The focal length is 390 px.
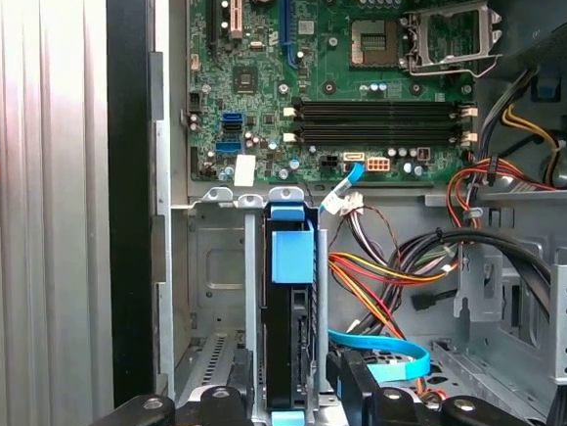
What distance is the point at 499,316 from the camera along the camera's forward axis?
0.30m

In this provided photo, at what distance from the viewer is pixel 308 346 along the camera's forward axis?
20.2 centimetres

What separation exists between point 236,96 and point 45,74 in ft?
0.58

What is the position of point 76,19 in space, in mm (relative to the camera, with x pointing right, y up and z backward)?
(-186, 174, -341)

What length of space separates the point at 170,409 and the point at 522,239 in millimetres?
262

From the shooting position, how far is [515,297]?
1.131 ft

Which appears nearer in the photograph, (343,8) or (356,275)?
(356,275)

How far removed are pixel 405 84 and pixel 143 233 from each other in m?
0.26

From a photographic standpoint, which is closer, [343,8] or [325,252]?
[325,252]

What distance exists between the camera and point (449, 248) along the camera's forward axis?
31.9 centimetres

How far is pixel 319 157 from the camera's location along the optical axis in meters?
0.33

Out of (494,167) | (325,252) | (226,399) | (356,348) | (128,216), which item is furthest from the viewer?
(494,167)

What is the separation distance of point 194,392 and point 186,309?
9.8cm

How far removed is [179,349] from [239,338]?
0.07 meters

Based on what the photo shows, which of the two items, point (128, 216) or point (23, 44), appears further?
point (23, 44)

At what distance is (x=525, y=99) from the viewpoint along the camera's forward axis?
0.35 meters

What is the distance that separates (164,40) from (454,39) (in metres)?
0.26

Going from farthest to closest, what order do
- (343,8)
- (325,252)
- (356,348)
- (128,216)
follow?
(343,8) → (356,348) → (325,252) → (128,216)

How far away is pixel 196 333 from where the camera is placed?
346mm

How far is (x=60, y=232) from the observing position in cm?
34.6

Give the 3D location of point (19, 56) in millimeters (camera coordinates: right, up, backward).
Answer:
(-238, 141, -340)

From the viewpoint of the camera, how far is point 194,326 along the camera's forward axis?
345 mm

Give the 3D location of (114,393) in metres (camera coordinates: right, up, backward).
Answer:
(-0.078, -0.083, -0.175)
